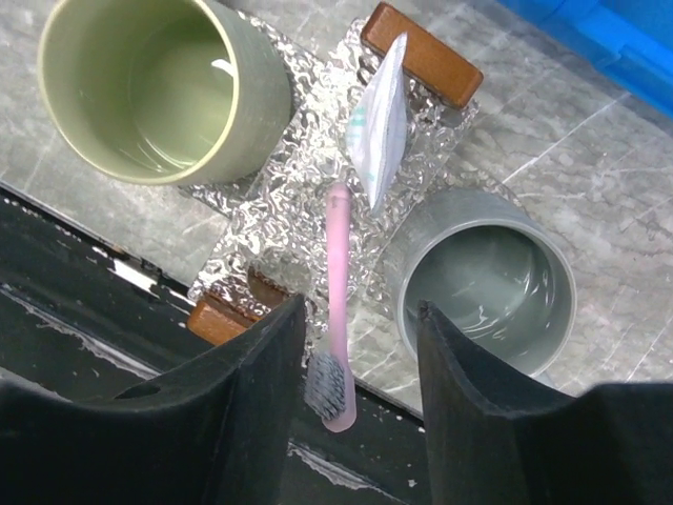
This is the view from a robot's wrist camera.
I need to center on the thin pink toothbrush at pixel (337,262). Shift left or right?
Answer:
Relative to the gripper, the thin pink toothbrush at pixel (337,262) is on the left.
Would the tool's pointing direction hit within 2.9 cm of the tray at pixel (274,215)?
Answer:
no
Give me the fingertip distance to the toothpaste at pixel (380,120). [centimeters]
Answer:
Straight-line range from the fingertips to the toothpaste at pixel (380,120): 5.9 cm.
